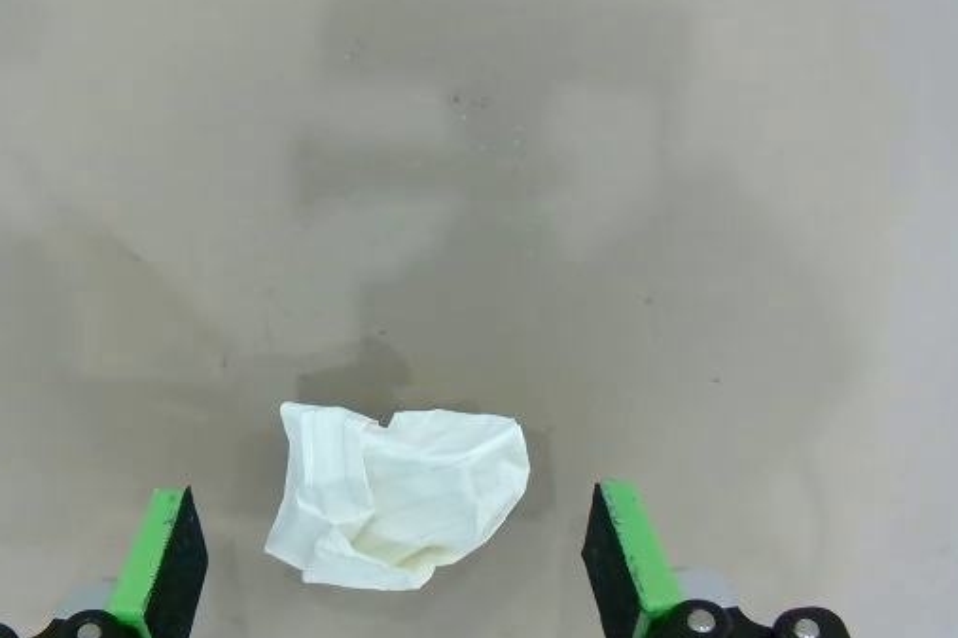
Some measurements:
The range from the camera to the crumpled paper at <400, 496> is 132mm.
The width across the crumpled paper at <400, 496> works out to 48mm.
